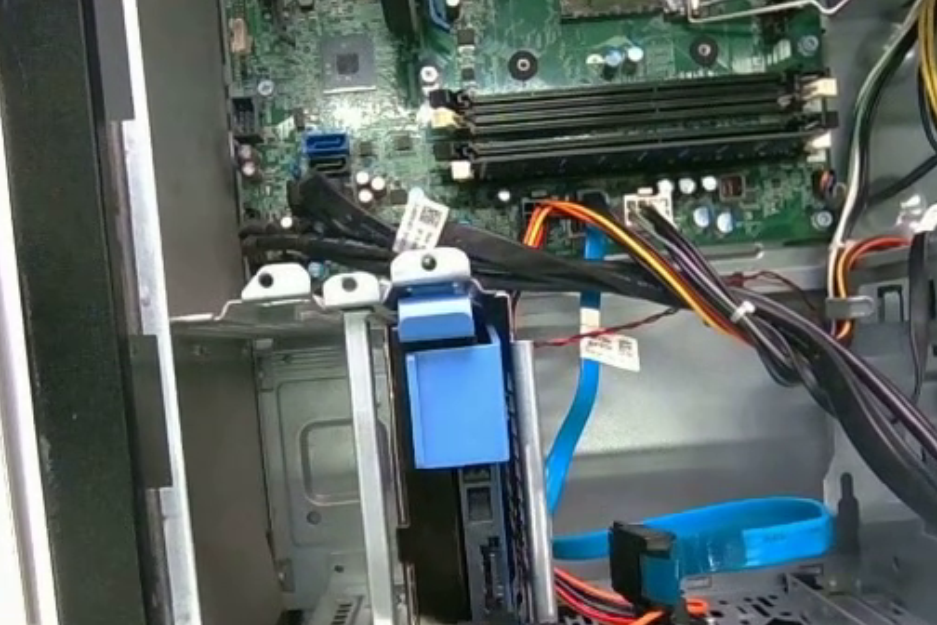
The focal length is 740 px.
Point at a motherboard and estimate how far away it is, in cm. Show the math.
Position in the image: (478, 66)
Edges: (229, 81), (830, 81)
Apparent size = 830 - 229 = 601 px
Physical size ≈ 24.0 cm
Depth = focal length × physical size / apparent size = 740 × 24.0 / 601 = 29.6 cm
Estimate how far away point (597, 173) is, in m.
0.298
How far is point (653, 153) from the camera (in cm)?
29.2
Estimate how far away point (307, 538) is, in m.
0.320
